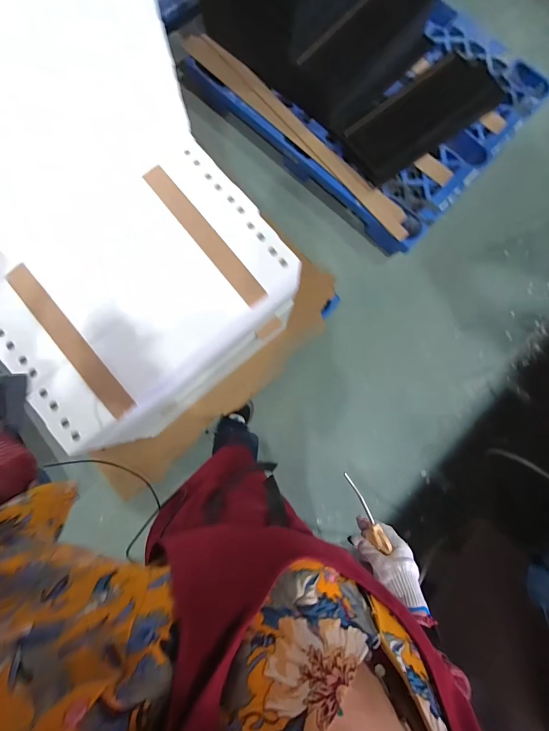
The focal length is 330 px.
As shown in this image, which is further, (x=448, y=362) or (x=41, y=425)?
(x=448, y=362)

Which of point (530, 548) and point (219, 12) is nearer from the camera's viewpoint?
point (530, 548)

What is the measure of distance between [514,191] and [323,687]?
6.163 ft

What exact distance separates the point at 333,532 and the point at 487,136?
1612 millimetres

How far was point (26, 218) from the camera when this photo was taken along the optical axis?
0.621 metres

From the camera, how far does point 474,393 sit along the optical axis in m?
1.255

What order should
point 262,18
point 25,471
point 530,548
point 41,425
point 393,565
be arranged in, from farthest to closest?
point 262,18 > point 530,548 > point 41,425 > point 393,565 > point 25,471

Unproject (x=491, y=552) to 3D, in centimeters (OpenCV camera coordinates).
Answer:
(72.2, 62.4, 108.7)

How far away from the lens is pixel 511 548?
106.2 centimetres

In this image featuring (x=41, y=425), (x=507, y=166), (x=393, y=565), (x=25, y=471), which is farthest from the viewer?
(x=507, y=166)

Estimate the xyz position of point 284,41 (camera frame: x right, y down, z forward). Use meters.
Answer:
(0.036, -1.141, 1.151)

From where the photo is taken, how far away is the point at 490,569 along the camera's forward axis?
3.544 feet

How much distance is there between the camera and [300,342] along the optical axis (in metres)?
1.157

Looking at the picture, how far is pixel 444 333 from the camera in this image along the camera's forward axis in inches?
50.33

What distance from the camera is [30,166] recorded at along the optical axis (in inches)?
23.30

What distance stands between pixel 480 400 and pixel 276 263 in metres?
1.048

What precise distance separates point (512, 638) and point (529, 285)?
1.269 metres

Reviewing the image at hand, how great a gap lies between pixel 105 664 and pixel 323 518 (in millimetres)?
1142

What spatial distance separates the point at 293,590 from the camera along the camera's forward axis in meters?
0.211

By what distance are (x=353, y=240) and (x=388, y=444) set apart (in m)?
0.854

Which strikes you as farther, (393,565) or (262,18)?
(262,18)

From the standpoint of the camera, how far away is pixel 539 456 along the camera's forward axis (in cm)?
134.5

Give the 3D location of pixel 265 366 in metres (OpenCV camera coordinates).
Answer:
(-0.032, 0.003, 1.115)
